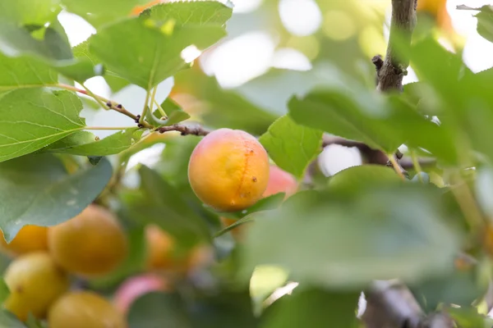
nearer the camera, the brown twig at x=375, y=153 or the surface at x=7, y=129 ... surface at x=7, y=129
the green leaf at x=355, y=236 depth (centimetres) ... 31.9
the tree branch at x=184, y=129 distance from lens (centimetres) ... 48.7
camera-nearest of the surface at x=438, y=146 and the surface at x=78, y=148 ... surface at x=438, y=146
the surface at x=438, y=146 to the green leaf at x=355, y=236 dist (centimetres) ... 6.1
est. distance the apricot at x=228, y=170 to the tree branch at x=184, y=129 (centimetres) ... 4.4
